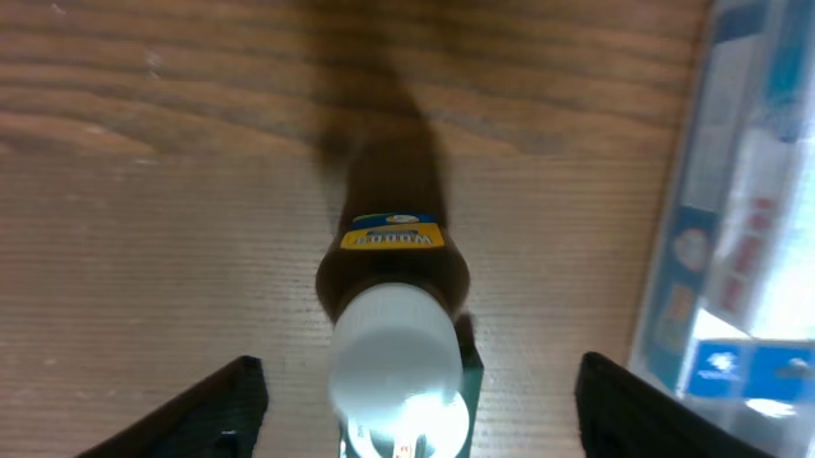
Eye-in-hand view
From this vantage point, how far off is the white cap?
Answer:
86 millimeters
I'd like to know the width of the white cap.
Answer:
30 millimeters
